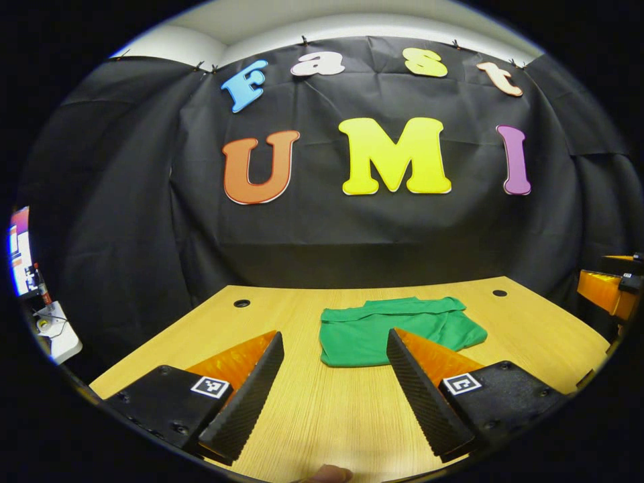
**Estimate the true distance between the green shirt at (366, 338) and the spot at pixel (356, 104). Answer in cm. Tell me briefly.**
Best guess: 81.7 cm.

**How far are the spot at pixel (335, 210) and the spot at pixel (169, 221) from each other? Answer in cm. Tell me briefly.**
That's roughly 66.1 cm.

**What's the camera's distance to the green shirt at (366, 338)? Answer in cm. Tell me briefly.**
Around 39.0 cm.

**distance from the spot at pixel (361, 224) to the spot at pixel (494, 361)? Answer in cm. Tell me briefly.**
I'd say 54.9 cm.

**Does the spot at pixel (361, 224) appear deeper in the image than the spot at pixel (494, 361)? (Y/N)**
Y.

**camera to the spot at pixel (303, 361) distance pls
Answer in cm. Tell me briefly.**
Roughly 34.0 cm from the viewpoint.

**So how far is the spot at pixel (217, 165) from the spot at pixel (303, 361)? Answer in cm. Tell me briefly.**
About 79.7 cm, straight-line.

